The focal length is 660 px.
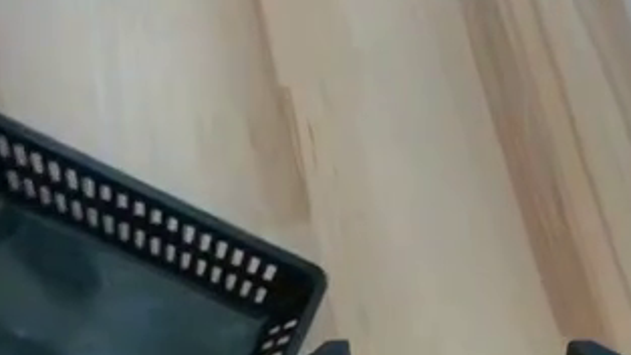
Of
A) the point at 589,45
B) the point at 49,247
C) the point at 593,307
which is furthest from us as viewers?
the point at 589,45

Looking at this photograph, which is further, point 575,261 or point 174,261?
point 575,261

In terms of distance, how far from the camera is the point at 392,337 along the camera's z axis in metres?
0.301

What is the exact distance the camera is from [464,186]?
34.0 centimetres

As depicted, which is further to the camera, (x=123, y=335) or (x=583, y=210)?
(x=583, y=210)

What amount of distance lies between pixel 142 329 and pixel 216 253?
5.1cm

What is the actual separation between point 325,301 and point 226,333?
47mm

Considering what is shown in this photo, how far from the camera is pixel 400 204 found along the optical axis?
1.083ft

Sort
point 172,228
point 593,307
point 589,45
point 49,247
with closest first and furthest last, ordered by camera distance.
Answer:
1. point 172,228
2. point 49,247
3. point 593,307
4. point 589,45

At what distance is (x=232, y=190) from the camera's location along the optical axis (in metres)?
0.319

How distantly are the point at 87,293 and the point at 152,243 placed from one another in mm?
36

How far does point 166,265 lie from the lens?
29.0 centimetres

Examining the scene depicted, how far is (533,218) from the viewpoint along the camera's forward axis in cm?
33.9

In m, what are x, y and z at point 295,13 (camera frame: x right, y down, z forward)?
(-0.009, -0.086, 0.366)

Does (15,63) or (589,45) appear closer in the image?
(15,63)

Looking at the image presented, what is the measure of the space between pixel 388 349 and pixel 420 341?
16mm

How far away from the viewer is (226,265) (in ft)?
0.890

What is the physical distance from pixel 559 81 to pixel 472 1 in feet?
0.228

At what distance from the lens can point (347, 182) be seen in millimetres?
330

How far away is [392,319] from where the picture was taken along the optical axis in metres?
0.305

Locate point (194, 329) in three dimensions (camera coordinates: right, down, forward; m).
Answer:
(-0.051, 0.066, 0.288)

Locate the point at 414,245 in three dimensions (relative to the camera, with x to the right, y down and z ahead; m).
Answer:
(0.049, 0.034, 0.322)

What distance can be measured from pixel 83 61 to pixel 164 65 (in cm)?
3.6
